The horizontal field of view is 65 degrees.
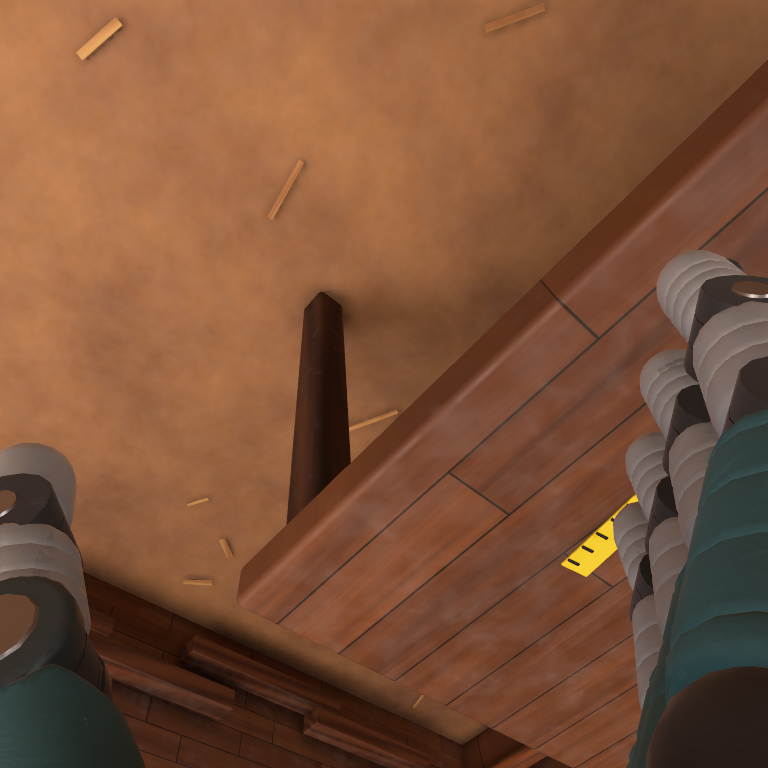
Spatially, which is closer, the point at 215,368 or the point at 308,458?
the point at 308,458

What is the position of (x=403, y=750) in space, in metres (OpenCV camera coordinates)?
(0.056, 1.043, 1.723)

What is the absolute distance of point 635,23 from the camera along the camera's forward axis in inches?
39.48

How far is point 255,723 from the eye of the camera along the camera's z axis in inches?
60.87

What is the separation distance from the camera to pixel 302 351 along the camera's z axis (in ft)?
3.384

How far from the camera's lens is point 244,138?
1043 mm

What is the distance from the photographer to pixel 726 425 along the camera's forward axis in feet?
0.270

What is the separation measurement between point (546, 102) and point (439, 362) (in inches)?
20.93

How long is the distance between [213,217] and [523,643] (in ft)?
2.858

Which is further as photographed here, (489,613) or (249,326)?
(249,326)

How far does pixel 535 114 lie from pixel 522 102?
32mm

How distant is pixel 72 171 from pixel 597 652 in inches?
42.86

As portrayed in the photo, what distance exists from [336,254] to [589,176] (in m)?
0.493

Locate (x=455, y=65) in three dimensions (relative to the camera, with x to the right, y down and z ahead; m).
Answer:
(0.120, -0.533, 1.012)

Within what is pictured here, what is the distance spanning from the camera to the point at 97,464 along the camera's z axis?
1.357 meters

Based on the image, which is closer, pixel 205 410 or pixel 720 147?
pixel 720 147

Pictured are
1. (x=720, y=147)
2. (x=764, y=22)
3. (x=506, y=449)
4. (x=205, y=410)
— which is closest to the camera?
(x=720, y=147)

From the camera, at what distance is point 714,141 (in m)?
0.414

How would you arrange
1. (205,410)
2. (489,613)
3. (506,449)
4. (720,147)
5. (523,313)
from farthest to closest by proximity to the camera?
(205,410) > (489,613) > (506,449) > (523,313) > (720,147)

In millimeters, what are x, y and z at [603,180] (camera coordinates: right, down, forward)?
(409, -380, 1129)

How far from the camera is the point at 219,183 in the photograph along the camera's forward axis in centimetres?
107.6

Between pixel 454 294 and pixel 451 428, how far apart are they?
2.476 feet

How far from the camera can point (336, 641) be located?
0.626 meters
